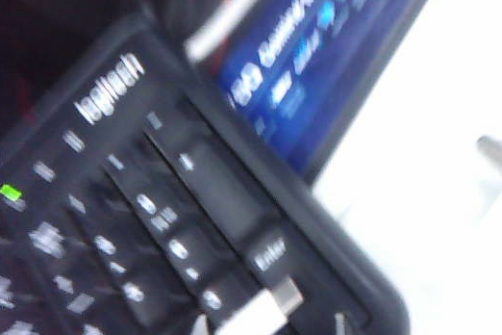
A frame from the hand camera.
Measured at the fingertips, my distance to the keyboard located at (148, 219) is sixty-five millimetres.
